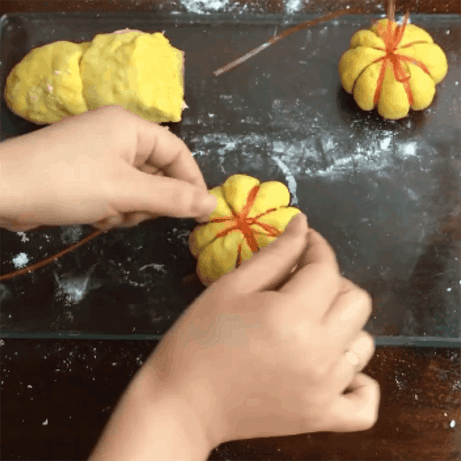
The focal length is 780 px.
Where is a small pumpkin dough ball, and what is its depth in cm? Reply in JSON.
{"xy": [240, 224], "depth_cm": 43.5}
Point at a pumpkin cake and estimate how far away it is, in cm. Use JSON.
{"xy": [393, 68], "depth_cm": 44.6}
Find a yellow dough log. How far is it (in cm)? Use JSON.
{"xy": [99, 77], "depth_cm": 44.2}
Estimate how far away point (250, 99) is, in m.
0.472
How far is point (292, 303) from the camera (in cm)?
33.3
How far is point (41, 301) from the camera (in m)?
0.451
